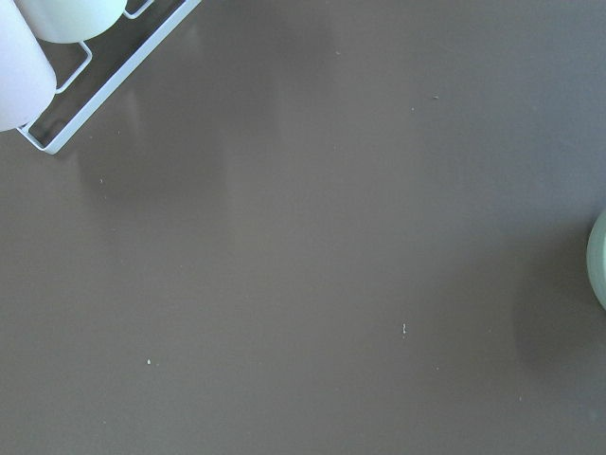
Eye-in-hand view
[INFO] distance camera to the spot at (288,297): 36.6 centimetres.
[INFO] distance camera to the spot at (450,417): 36.0 centimetres.
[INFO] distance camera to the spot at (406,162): 37.1 centimetres.
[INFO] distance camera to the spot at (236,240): 36.9 centimetres.
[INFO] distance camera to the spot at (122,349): 36.5 centimetres.
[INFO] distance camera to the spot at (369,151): 37.2 centimetres.
